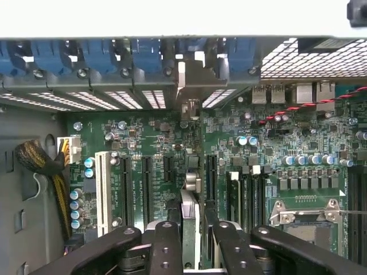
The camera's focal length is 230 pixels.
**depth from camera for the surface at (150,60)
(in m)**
0.097 meters

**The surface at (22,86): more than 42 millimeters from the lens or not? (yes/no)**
yes

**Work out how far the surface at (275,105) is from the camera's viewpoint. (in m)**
0.218 meters

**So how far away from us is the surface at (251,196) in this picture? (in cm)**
21.8 centimeters

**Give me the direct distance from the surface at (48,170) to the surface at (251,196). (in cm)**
17.4 centimeters

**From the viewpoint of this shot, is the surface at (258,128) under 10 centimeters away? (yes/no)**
no

